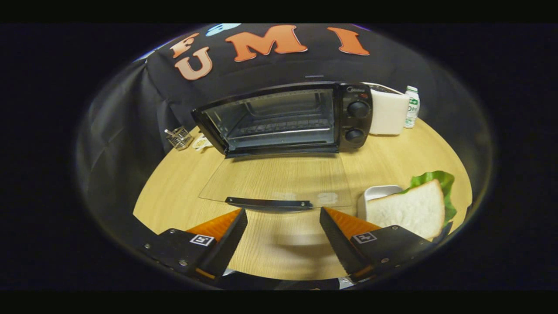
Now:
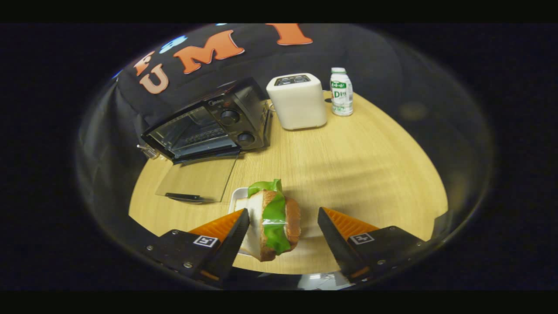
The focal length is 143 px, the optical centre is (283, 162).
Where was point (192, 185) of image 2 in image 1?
[263, 186]
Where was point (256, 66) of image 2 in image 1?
[321, 66]
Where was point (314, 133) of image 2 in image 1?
[393, 140]
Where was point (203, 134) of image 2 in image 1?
[271, 126]
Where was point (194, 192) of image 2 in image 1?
[269, 195]
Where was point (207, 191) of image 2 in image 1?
[293, 194]
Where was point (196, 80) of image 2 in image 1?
[245, 71]
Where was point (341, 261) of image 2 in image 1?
on the gripper
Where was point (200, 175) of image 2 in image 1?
[274, 174]
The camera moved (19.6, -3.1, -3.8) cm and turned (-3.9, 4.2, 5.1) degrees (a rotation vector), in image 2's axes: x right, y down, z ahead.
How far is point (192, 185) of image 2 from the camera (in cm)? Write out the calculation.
Match in image 1: (263, 186)
Lens distortion: too large to triangulate
Depth by eye ≈ 34.3 cm
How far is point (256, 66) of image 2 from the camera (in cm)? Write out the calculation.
Match in image 1: (321, 66)
Lens distortion: too large to triangulate
Depth by eye ≈ 46.4 cm
